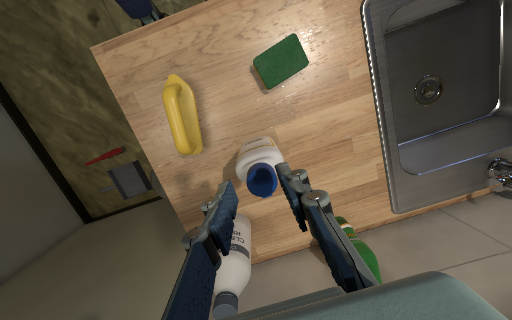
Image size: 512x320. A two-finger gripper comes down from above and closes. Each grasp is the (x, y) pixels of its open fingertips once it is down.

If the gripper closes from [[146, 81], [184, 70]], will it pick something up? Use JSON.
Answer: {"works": false, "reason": "misses"}

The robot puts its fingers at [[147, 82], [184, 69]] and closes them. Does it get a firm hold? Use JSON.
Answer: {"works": false, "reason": "misses"}

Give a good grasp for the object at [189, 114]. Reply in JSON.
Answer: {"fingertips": [[162, 125], [199, 114]]}

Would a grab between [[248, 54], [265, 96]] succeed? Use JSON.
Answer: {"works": false, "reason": "off_balance"}

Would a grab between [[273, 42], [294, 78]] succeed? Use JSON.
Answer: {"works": true}

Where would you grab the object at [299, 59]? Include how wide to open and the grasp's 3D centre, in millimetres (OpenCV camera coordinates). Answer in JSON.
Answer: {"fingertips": [[268, 43], [289, 84]], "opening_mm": 87, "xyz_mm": [48, -196, 389]}

